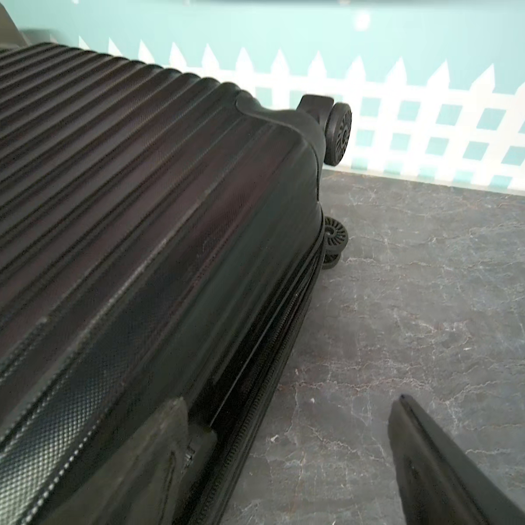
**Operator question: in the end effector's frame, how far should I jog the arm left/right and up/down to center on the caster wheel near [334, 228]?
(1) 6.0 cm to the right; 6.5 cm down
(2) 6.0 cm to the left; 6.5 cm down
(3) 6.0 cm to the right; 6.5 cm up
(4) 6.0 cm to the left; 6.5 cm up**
(1) 6.0 cm to the right; 6.5 cm down

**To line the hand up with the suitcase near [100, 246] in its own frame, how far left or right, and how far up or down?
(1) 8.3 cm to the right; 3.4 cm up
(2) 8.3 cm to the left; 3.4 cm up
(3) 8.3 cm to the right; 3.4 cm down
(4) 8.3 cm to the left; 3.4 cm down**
(2) 8.3 cm to the left; 3.4 cm up

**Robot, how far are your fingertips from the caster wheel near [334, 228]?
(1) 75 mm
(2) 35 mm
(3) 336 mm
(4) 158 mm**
(3) 336 mm

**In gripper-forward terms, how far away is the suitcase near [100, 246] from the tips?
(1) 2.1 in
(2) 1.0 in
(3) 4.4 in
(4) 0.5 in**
(1) 2.1 in

